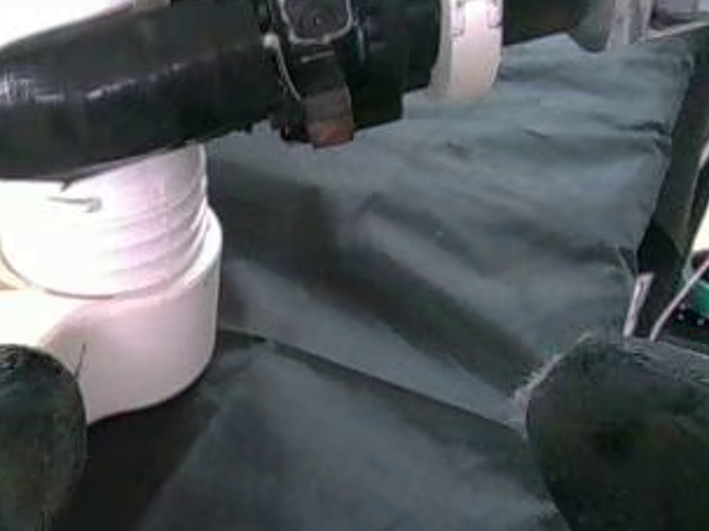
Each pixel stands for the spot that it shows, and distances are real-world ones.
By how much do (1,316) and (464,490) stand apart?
0.420 feet

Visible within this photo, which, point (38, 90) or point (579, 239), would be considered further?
point (579, 239)

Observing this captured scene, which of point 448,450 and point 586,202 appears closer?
point 448,450

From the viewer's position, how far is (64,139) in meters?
0.188

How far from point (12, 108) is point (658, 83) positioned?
0.375 metres

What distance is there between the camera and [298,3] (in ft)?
0.599

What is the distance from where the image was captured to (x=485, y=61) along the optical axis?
0.200 meters

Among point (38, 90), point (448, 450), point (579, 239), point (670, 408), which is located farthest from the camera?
point (579, 239)

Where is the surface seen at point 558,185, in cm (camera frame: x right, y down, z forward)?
(8.0, -3.1, 39.3)

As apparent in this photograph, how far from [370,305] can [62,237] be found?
0.409ft

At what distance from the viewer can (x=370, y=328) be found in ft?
1.004

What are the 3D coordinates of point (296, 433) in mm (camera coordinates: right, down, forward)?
(-17, 47, 262)

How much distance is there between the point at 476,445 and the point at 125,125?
0.137 meters

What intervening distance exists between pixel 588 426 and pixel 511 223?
10.91 inches

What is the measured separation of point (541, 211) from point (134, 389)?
0.615ft

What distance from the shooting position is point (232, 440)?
0.844 ft

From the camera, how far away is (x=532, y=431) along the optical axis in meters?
0.105

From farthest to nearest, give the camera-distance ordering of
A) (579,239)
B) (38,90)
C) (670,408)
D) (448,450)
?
(579,239) → (448,450) → (38,90) → (670,408)

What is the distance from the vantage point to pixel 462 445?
0.873 ft

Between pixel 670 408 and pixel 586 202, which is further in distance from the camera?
pixel 586 202

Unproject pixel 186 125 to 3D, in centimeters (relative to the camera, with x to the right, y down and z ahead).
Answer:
(-3.5, -2.9, 19.4)

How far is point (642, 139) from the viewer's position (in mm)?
437

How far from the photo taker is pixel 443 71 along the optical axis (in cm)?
20.2
